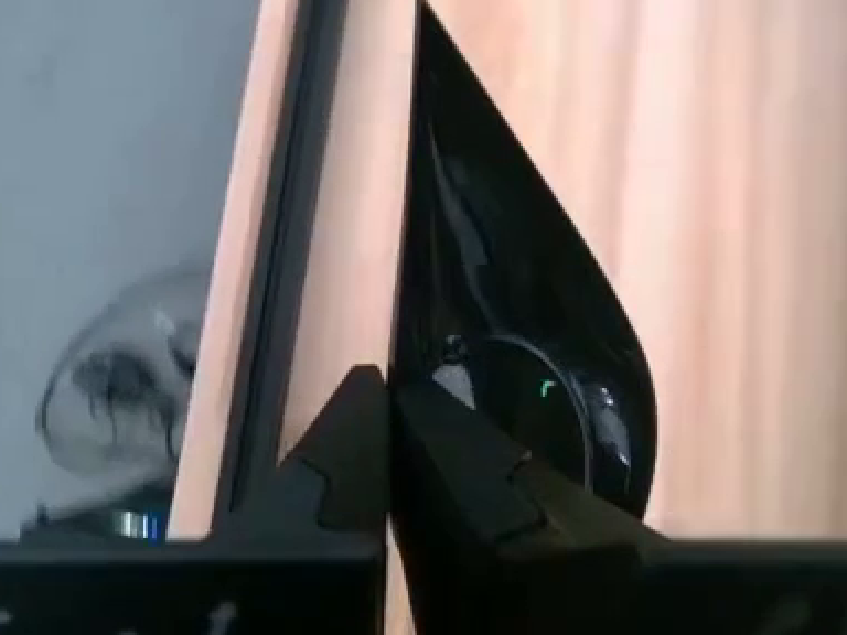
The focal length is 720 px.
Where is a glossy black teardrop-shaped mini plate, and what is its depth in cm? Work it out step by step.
Position in the image: (512, 329)
Opposite edges: (395, 340), (575, 228)
Size in the image = √((575 − 395)² + (340 − 228)²) = 212 px
Actual size ≈ 3.3 cm
Depth = focal length × actual size / size in the image = 720 × 3.3 / 212 = 11.2 cm
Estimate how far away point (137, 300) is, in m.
1.186
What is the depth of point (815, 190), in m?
0.294
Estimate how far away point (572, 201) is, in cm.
30.3
